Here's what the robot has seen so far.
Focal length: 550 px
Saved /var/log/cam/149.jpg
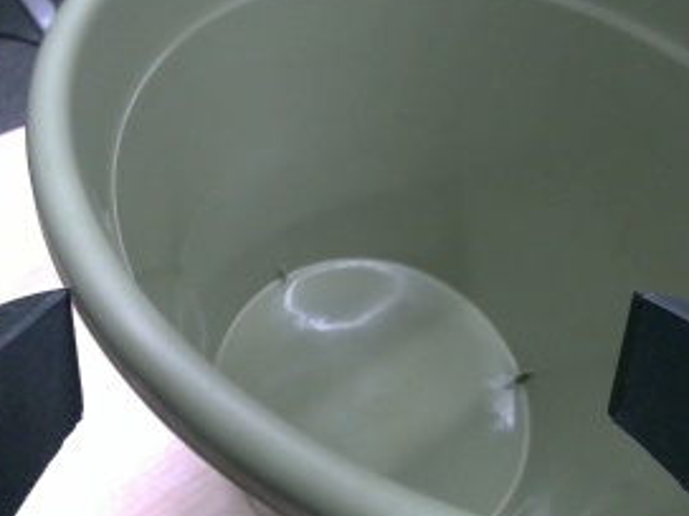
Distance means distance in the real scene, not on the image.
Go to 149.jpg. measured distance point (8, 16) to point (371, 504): 189.0 cm
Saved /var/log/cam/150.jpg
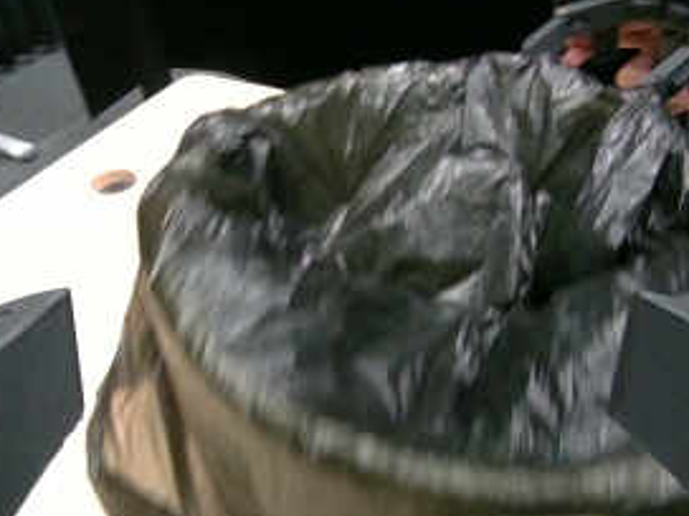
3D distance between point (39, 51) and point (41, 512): 263.1 cm
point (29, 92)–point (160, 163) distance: 197.2 cm
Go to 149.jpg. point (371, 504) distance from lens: 6.8 cm
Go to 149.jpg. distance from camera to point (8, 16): 151.5 cm
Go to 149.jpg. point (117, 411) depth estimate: 26.5 cm
